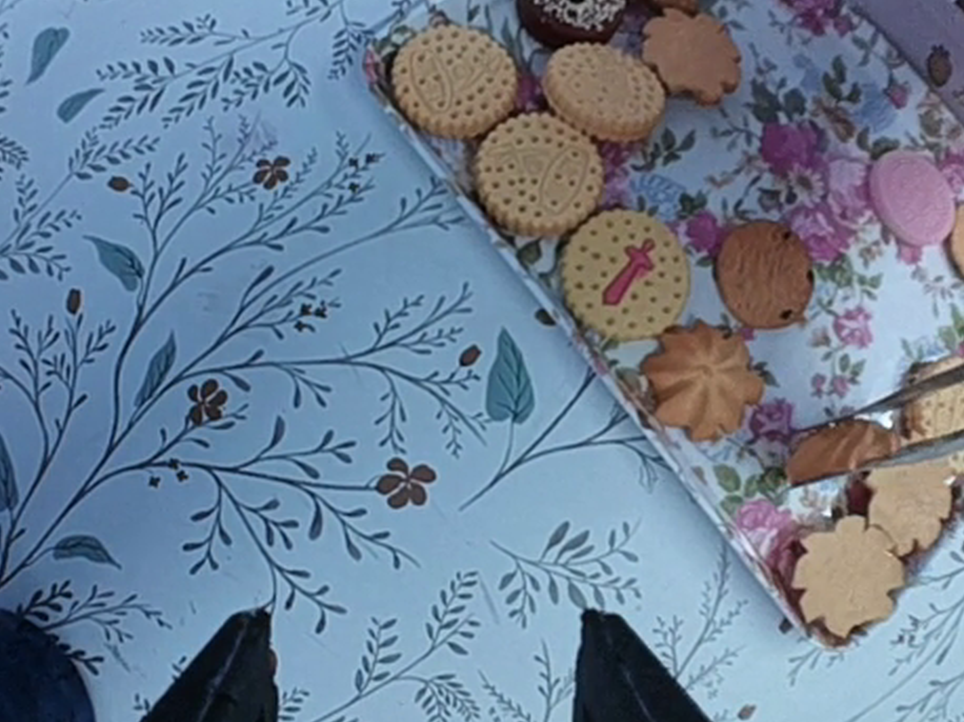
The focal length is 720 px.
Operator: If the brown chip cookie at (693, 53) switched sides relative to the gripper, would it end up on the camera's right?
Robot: no
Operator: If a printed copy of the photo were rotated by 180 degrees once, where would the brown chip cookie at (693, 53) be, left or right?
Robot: left
